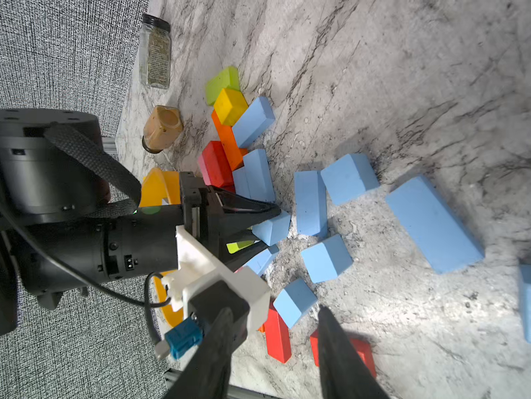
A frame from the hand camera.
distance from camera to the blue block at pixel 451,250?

14.6 centimeters.

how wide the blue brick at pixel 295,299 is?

4.1 centimeters.

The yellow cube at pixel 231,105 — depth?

27.2 centimeters.

